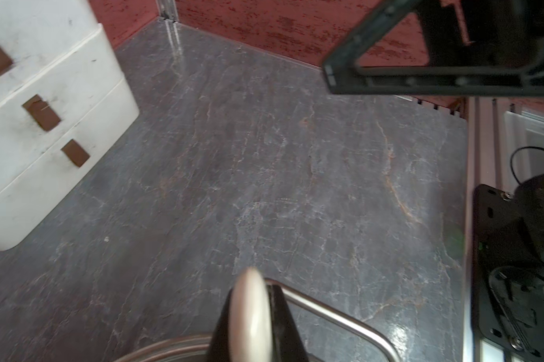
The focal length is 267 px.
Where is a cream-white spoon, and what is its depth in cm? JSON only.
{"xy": [249, 322], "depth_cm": 7.4}
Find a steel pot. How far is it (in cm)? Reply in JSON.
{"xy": [146, 359], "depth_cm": 14.7}
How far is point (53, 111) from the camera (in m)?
0.322
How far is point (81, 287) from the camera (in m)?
0.319
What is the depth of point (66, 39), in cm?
32.1
